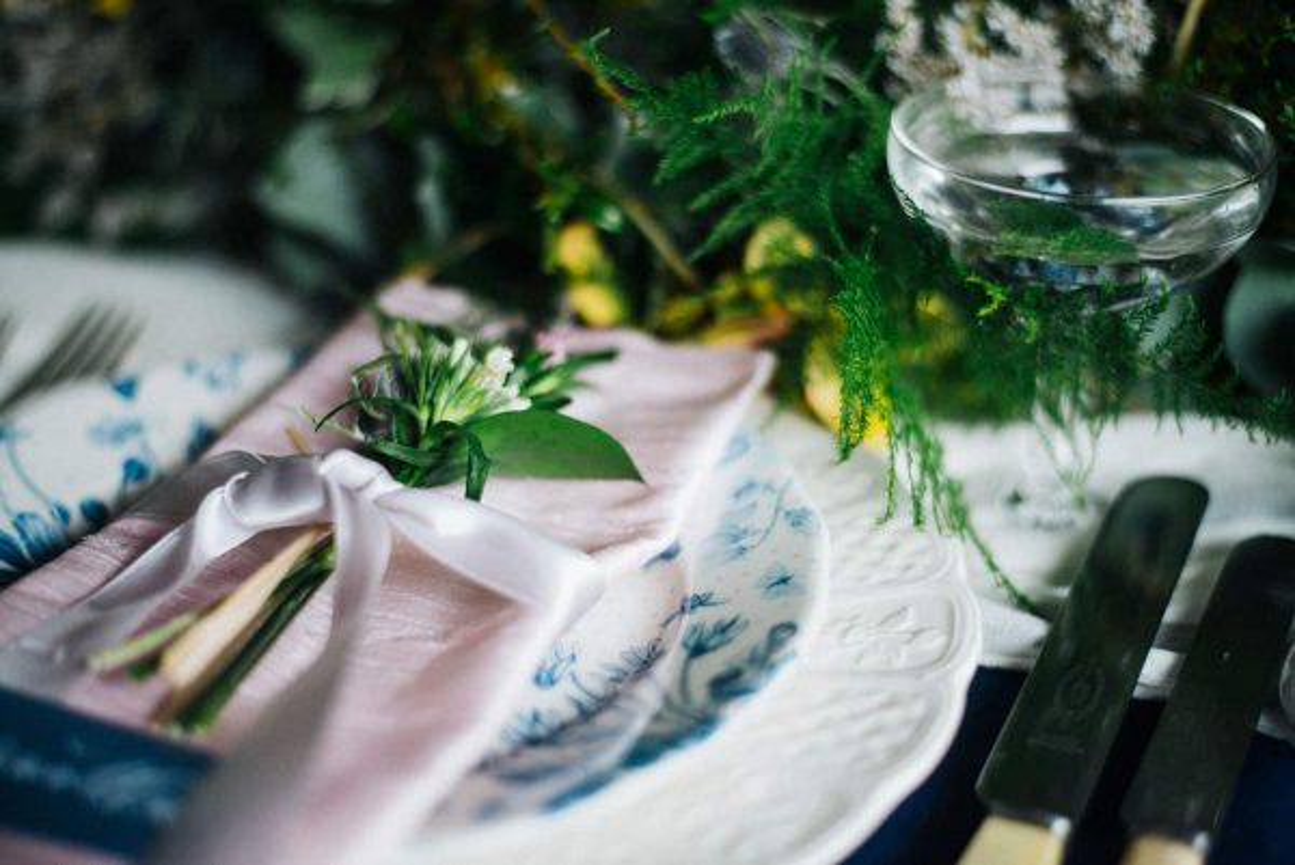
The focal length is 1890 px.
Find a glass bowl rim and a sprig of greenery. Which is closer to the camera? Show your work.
Glass bowl rim: at (1088, 199), depth: about 42.7 cm
Sprig of greenery: at (922, 285), depth: about 48.0 cm
Compare the depths: 42.7 < 48.0
Closer: glass bowl rim
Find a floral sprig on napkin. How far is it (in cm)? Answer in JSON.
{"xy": [419, 447], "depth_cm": 43.7}
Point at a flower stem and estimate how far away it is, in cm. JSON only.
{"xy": [253, 650], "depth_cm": 38.5}
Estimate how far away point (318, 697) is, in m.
0.361
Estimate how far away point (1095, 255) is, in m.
0.441
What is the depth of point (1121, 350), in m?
0.456
